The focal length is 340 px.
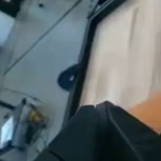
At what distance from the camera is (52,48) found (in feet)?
12.486

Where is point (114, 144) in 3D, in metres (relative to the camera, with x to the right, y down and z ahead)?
(0.009, 0.017, 0.090)

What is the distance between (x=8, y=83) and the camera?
15.209 feet

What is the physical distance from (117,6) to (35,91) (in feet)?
9.912

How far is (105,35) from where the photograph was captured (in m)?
0.721

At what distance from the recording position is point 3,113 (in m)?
3.994

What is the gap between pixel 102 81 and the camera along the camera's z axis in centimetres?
64.3

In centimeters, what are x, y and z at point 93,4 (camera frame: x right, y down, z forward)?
(2.9, -18.1, 80.4)

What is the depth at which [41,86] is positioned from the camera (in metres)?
3.601

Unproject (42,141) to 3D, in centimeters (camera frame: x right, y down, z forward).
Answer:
(-33.4, 52.8, 300.7)

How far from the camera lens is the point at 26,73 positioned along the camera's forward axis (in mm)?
4252

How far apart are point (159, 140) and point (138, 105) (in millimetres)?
316

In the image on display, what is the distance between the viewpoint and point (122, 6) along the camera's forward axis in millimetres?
705

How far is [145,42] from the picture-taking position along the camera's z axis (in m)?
0.567
